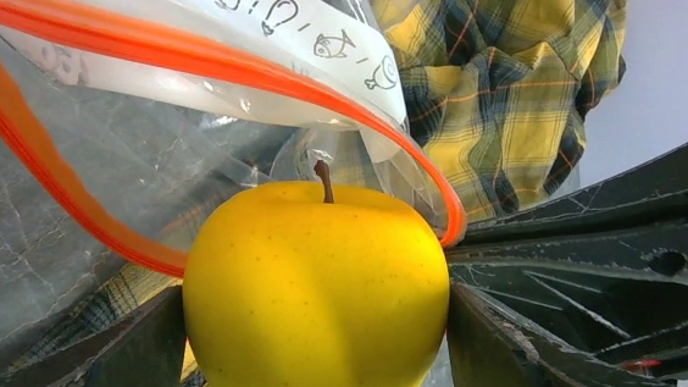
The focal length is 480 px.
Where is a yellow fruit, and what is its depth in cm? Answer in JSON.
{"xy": [317, 300], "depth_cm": 11.1}
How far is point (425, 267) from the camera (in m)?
0.122
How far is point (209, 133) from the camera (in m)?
0.235
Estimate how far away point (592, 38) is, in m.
0.479
